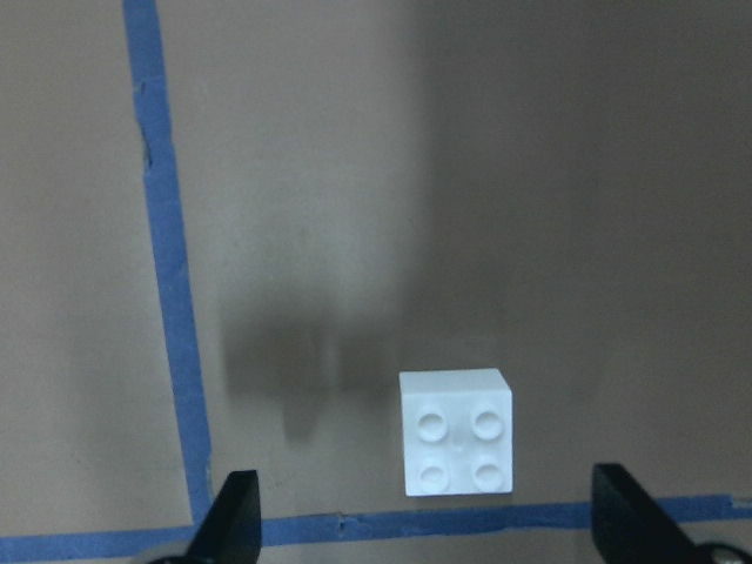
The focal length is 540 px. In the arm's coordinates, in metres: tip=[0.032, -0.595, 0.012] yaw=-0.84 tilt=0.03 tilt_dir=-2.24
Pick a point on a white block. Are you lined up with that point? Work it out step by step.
White block: pixel (455, 410)
Spot straight below the gripper: (421, 479)
Error right in the image: about 0.010 m
Error up in the image: about 0.020 m
Image right, in the arm's axes = (cos(yaw), sin(yaw)) = (cos(-0.84), sin(-0.84)) = (0.667, -0.745)
Image up, in the arm's axes = (-sin(yaw), cos(yaw)) = (0.745, 0.667)
Move = error right * image right + error up * image up = 0.010 * (0.667, -0.745) + 0.020 * (0.745, 0.667) = (0.022, 0.006) m
Goal = tip + move = (0.032, -0.595) + (0.022, 0.006) = (0.054, -0.589) m
Distance to move = sqrt(0.022^2 + 0.006^2) = 0.023 m
Lined up (within 0.02 m)? 0.023 >= 0.02, so no
